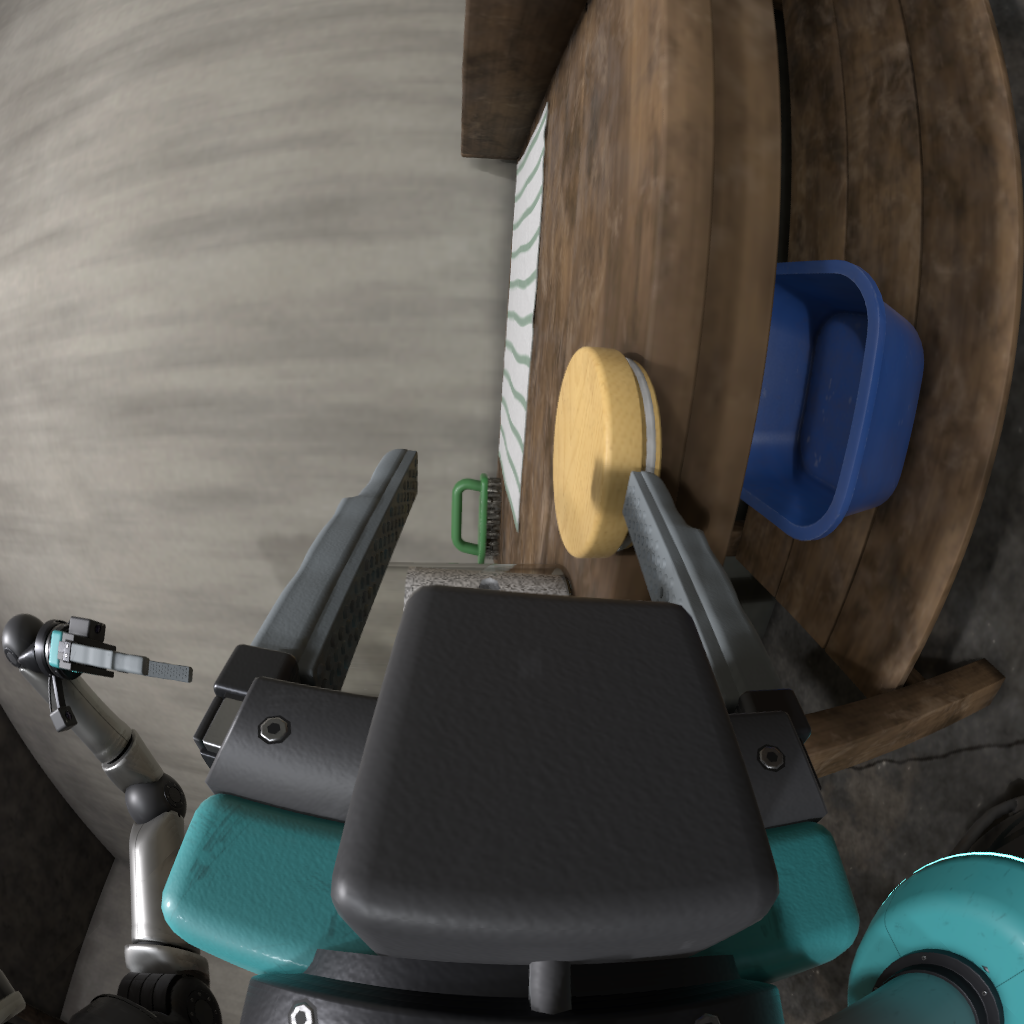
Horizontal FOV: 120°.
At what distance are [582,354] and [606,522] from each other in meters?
0.078

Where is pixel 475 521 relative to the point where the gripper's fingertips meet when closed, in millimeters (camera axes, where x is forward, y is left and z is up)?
(808, 77, -30)

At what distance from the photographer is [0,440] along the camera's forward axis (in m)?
0.750

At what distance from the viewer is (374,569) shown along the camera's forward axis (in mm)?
117

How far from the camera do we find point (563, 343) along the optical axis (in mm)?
365

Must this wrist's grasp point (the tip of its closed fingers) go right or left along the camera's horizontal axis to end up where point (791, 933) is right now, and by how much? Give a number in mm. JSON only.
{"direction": "right", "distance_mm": 26}

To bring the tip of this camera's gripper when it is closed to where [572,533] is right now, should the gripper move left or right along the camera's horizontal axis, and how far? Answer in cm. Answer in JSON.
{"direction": "right", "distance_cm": 2.5}

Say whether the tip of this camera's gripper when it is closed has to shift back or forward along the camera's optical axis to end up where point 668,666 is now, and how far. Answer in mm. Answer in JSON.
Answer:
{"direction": "back", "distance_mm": 126}

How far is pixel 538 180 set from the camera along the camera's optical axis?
475mm

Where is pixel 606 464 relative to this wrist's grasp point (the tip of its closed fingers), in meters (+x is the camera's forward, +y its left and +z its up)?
(0.012, -0.032, 0.007)

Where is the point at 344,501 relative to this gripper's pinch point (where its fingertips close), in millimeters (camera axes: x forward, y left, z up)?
(-41, 49, -8)

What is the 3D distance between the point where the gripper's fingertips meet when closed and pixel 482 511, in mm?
647

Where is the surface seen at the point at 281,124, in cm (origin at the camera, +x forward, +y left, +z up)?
(62.7, 42.3, 71.2)

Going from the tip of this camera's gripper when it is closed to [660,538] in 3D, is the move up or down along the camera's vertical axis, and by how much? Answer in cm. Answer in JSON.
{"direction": "down", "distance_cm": 1.8}

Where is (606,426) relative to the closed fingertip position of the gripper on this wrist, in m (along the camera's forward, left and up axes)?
(0.012, -0.032, 0.022)

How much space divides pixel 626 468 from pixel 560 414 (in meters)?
0.086

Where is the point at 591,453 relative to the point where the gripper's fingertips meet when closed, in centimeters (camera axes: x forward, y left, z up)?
(2.9, -2.9, 1.3)

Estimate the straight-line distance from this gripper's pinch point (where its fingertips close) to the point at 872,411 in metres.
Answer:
0.482

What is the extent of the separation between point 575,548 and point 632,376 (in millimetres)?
81

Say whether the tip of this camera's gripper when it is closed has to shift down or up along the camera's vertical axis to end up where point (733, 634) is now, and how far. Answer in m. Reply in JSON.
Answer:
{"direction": "down", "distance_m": 0.036}
